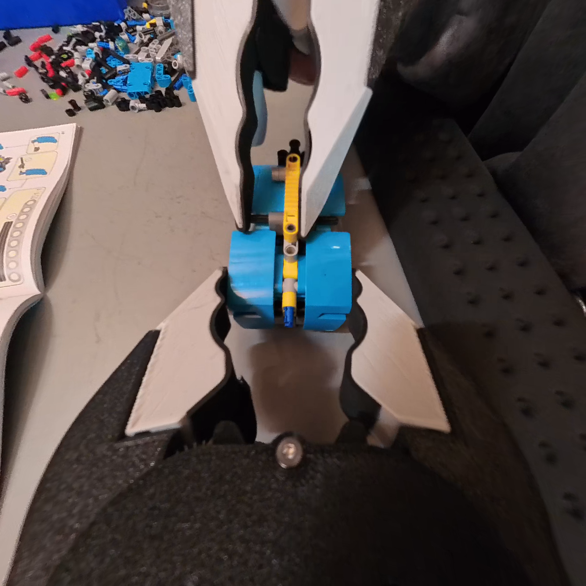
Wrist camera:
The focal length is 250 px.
**Question:** From this vantage point, how far off is the spot at pixel [189, 345]?
A) 8.2 centimetres B) 3.8 centimetres C) 1.8 centimetres
**Answer:** A

**Question:** From this vantage point, how far off is the spot at pixel [304, 298]?
A) 13.5 centimetres B) 7.5 centimetres C) 4.1 centimetres D) 2.3 centimetres
**Answer:** A

**Question:** From this vantage point, how far off is the spot at pixel [192, 178]?
A) 34.6 centimetres B) 22.3 centimetres
**Answer:** B

**Question:** From this vantage point, how far off is the spot at pixel [43, 10]?
A) 55.1 centimetres B) 30.6 centimetres
**Answer:** B

**Question:** From this vantage point, how far off is the spot at pixel [508, 246]?
A) 17.6 centimetres B) 9.9 centimetres
**Answer:** A

**Question:** From this vantage point, how far off is the spot at pixel [1, 120]?
A) 24.7 centimetres B) 48.9 centimetres
**Answer:** A

**Question:** What's the camera depth reading for the spot at pixel [482, 562]?
A) 3.8 centimetres B) 2.1 centimetres C) 7.1 centimetres
**Answer:** A

**Question:** dist the spot at pixel [192, 178] to the spot at pixel [43, 10]?
A) 99.2 centimetres B) 69.5 centimetres C) 34.2 centimetres D) 48.7 centimetres
**Answer:** C

